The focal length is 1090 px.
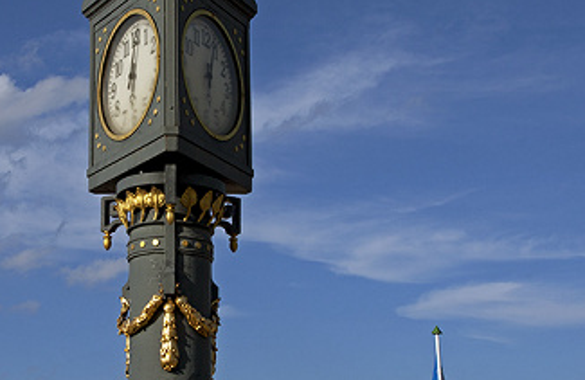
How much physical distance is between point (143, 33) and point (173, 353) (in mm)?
5090

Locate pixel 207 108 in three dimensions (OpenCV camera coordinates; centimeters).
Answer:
(-131, -125, 1683)

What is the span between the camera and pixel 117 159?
54.4 ft

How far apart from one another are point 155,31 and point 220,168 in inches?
91.1

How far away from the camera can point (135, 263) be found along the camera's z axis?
16002 millimetres

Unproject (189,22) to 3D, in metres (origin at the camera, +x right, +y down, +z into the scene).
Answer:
(-1.59, -2.58, 16.74)

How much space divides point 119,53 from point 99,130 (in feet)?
4.21

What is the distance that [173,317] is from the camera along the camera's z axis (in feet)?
50.1

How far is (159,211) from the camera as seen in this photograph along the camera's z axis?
15.9 meters

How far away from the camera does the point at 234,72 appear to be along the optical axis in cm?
1778

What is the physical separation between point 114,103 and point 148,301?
136 inches

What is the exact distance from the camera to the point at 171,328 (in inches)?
599

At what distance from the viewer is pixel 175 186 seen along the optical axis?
52.0ft

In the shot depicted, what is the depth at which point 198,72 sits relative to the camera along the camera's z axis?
661 inches

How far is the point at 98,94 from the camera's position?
692 inches

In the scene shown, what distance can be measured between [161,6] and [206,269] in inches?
159

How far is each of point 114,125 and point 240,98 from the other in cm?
213

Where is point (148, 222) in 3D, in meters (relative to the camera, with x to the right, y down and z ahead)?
(-2.13, 0.48, 15.99)
